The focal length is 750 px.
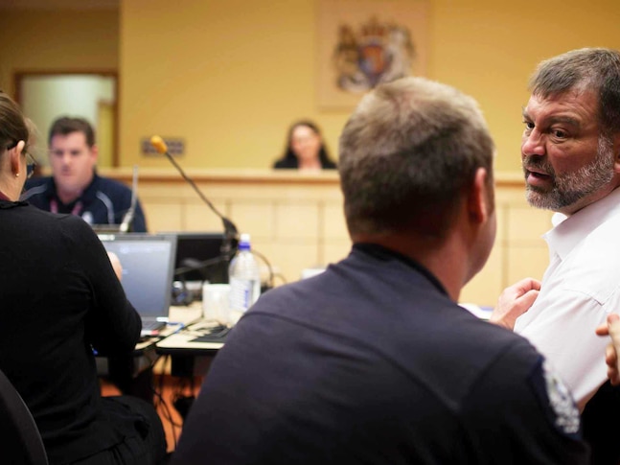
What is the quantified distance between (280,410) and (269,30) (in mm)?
5595

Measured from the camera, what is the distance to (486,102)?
5918 mm

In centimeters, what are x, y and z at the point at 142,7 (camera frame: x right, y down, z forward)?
(-134, -180, 602)

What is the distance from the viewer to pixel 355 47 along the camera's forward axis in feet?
19.4

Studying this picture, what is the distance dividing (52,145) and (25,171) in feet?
6.21

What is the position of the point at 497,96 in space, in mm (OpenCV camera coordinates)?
(1490, -1079, 5928)

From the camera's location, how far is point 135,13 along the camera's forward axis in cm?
603

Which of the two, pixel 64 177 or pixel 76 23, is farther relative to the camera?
pixel 76 23

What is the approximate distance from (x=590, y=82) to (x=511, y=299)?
445 mm

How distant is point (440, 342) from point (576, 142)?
92 centimetres

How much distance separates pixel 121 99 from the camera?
608cm

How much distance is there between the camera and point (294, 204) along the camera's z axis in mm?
3982

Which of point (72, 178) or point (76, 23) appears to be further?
point (76, 23)

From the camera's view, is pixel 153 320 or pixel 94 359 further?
pixel 153 320

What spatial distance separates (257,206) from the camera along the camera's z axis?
13.1 feet

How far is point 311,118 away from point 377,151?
5.33 meters

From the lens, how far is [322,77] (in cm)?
596

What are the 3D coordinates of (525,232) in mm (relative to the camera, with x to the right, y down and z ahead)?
(1121, 0, 3882)

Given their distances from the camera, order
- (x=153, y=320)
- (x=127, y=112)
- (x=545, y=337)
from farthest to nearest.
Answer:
(x=127, y=112) > (x=153, y=320) > (x=545, y=337)

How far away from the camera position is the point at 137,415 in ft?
5.58

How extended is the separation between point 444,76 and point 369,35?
0.67m

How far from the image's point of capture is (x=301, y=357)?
28.1 inches

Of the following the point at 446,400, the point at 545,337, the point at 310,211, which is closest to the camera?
the point at 446,400
